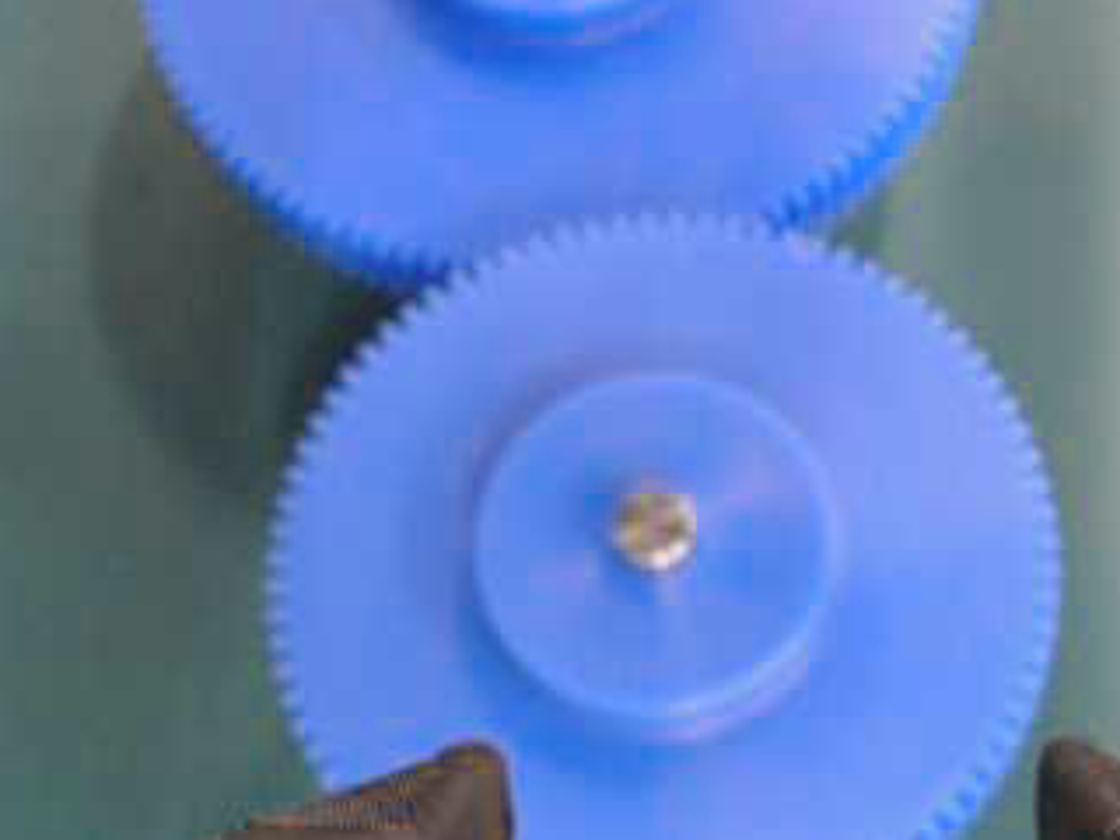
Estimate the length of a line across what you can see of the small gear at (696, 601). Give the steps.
True size ≈ 12.0 cm
Opposite edges: (383, 336), (963, 827)
Apparent size = sqrt((963 - 383)^2 + (827 - 336)^2) = 760 px
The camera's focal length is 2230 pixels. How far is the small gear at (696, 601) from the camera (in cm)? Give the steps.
Distance from the camera = focal length * true size / apparent size = 2230 * 12.0 / 760 = 35.2 cm
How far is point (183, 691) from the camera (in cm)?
39.8
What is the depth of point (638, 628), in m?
0.325
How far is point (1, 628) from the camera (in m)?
0.404
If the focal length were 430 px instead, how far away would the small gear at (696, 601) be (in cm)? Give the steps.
Distance from the camera = focal length * true size / apparent size = 430 * 12.0 / 760 = 6.8 cm
